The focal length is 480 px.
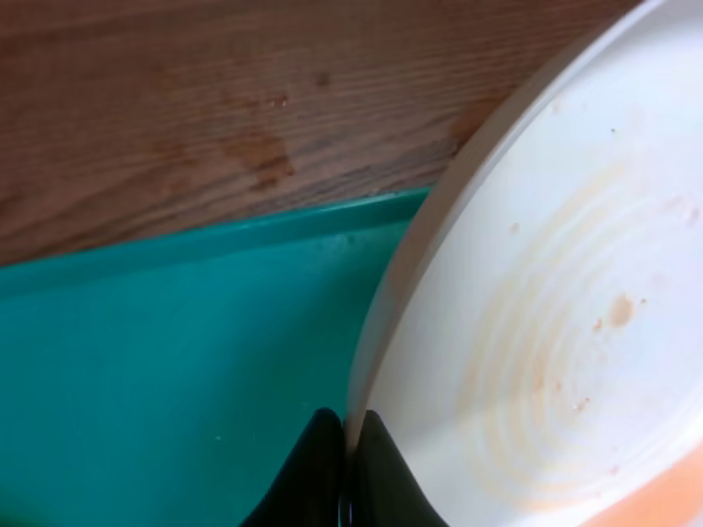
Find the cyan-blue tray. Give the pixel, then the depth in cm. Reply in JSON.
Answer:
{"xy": [97, 382], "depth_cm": 26.3}

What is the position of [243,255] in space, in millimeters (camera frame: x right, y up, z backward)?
(-62, 5, -275)

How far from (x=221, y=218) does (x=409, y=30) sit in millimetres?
164

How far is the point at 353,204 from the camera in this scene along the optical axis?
0.277 metres

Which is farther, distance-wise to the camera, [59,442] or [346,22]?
[346,22]

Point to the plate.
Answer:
(608, 294)

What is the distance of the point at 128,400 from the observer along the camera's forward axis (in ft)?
0.867

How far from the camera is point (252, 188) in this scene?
28.0cm

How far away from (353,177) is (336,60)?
0.073m

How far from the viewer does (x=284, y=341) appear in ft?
0.901

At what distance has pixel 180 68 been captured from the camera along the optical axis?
0.280m

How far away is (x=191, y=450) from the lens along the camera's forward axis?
0.872 ft

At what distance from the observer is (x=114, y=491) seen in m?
0.261

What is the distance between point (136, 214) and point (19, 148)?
0.077 m

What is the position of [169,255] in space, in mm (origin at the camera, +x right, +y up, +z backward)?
(-103, 5, -268)

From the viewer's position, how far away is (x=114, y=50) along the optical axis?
27.7cm

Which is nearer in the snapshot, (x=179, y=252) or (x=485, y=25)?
(x=179, y=252)

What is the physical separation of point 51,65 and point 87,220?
0.094 metres
